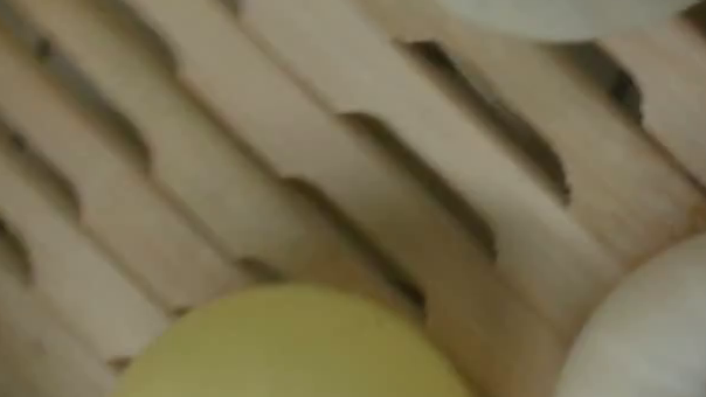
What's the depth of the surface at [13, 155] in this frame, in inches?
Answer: Approx. 7.3 in
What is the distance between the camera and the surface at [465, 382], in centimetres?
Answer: Approx. 16.4 cm
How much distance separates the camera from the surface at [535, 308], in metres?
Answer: Approx. 0.159 m
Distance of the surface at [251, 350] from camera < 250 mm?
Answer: Yes
